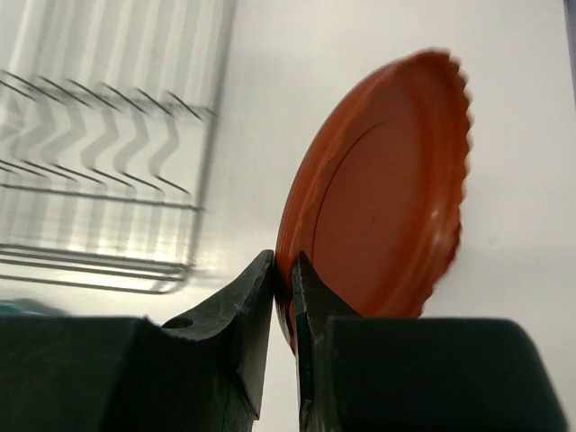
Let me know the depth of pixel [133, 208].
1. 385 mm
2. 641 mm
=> 1
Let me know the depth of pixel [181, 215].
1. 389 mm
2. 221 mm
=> 1
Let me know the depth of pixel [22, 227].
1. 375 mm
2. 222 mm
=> 1
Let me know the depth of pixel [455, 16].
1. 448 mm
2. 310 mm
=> 1
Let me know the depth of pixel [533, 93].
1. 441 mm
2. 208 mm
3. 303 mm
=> 1
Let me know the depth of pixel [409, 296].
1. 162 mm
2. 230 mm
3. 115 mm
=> 2
